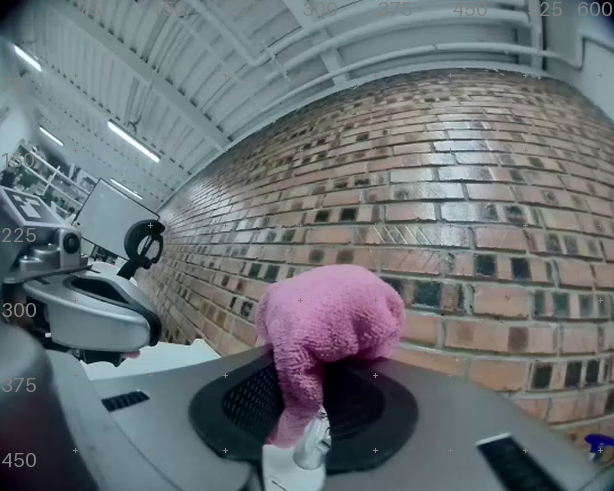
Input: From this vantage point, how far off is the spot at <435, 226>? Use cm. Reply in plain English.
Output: About 30.3 cm.
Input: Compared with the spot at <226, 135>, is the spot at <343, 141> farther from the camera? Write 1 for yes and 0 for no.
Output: 0
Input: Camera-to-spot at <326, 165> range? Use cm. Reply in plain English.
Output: 58.4 cm.
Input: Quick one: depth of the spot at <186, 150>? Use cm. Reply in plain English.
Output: The depth is 232.0 cm.
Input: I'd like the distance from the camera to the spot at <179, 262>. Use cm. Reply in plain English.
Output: Around 93.3 cm.
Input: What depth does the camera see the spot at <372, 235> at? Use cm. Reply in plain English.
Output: Roughly 37.0 cm.
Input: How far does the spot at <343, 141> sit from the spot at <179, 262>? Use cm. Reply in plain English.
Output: Looks like 111.5 cm.
